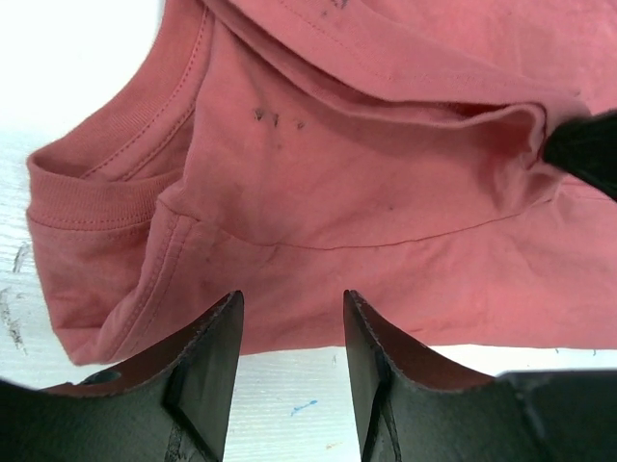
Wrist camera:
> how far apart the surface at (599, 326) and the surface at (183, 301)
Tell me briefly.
approx 32.8 cm
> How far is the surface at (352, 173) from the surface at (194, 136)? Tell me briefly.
Best guess: 7.7 cm.
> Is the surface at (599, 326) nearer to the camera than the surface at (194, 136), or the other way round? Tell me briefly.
The surface at (194, 136), by the look of it.
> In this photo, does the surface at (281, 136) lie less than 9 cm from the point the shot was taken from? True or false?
False
